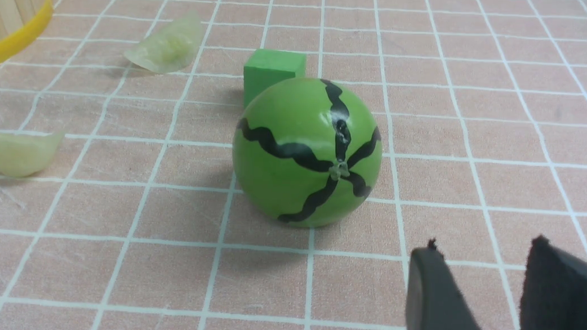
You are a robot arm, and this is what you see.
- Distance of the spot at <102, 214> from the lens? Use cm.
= 27.8
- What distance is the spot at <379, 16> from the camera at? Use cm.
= 44.5
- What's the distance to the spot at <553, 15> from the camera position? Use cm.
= 44.9
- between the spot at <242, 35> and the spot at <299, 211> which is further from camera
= spot at <242, 35>
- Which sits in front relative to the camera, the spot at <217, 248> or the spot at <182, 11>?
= spot at <217, 248>
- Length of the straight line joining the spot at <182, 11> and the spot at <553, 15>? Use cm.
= 32.1
